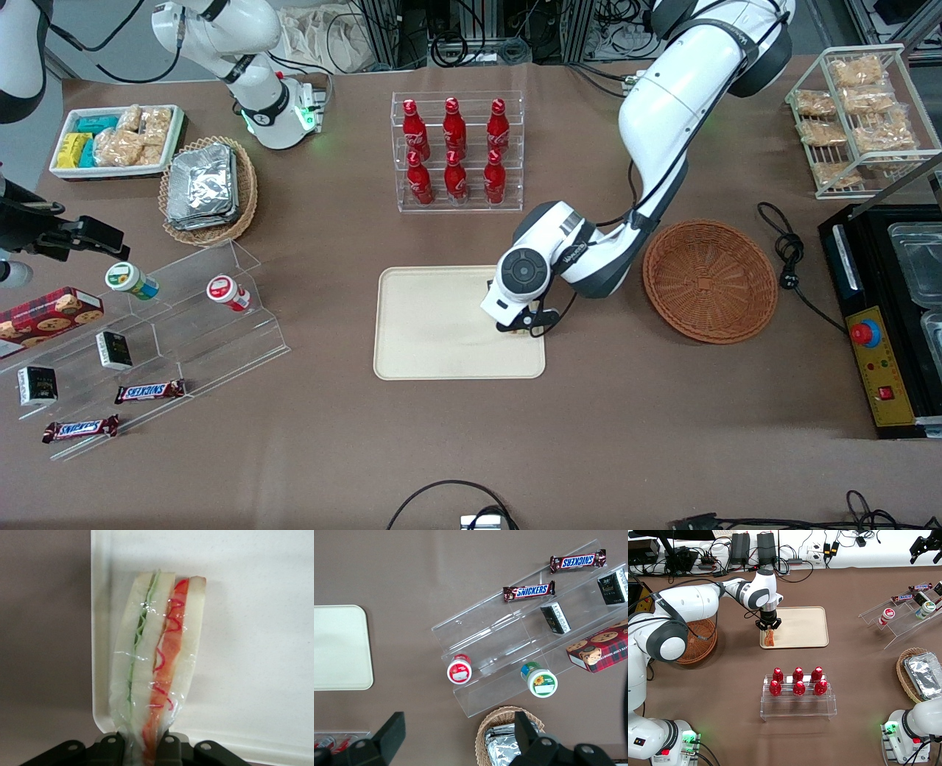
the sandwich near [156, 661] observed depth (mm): 125
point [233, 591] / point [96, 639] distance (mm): 120
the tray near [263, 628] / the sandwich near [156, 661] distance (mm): 101
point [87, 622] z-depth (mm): 190
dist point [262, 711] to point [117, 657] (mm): 155
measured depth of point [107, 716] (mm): 220
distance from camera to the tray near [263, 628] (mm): 173
